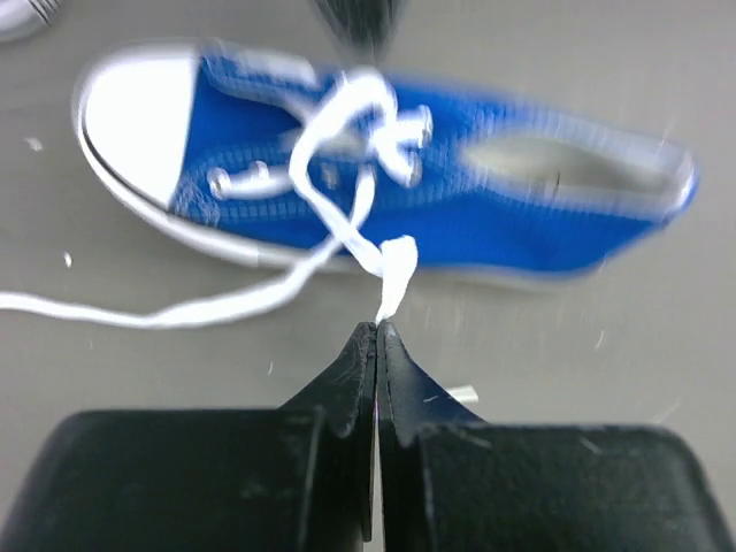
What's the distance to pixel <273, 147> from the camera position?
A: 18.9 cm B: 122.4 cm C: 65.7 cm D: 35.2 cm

A

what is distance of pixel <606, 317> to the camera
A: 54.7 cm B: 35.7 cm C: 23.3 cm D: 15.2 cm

C

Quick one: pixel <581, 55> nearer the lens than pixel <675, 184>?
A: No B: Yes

A

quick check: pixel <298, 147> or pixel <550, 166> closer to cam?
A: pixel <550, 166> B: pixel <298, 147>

B

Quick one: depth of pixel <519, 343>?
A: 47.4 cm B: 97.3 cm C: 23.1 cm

C

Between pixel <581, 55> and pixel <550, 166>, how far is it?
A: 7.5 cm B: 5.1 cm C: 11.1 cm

A

